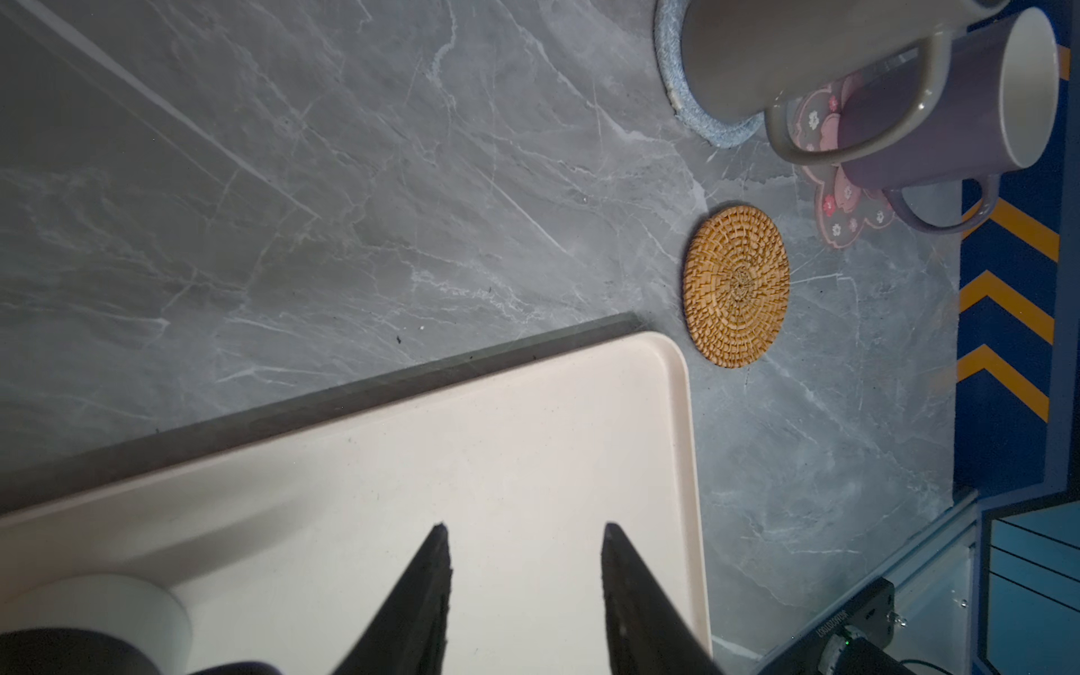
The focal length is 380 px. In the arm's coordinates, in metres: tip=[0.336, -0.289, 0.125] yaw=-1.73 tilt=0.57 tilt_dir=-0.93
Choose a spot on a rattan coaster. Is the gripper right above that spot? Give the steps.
Rattan coaster: at (737, 275)
Where the gripper would land: (435, 423)
Gap right in the picture ≈ 0.212 m
Gap up in the picture ≈ 0.076 m
Picture right, in the arm's axes = (cos(yaw), sin(yaw)) = (cos(-1.73), sin(-1.73)) = (-0.159, -0.987)
Picture up, in the arm's axes = (-sin(yaw), cos(yaw)) = (0.987, -0.159)
Move = gap right * picture right + gap up * picture up = 0.212 * (-0.159, -0.987) + 0.076 * (0.987, -0.159) = (0.041, -0.221) m
New position = tip + move = (0.336, -0.289) + (0.041, -0.221) = (0.377, -0.510) m
Distance to move = sqrt(0.041^2 + (-0.221)^2) = 0.225 m
Lined up (within 0.02 m)? 0.225 >= 0.02, so no
